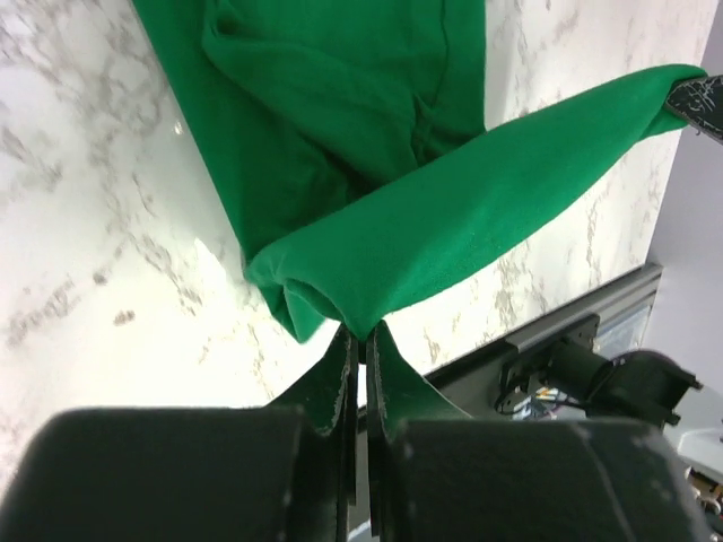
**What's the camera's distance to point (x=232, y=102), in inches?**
8.7in

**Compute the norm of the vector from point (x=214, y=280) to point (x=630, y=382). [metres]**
0.433m

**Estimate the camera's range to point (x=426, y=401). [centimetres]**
8.1cm

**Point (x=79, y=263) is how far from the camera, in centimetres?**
21.4cm

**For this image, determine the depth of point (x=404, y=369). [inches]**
3.9in

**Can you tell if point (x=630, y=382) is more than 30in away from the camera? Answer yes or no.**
no

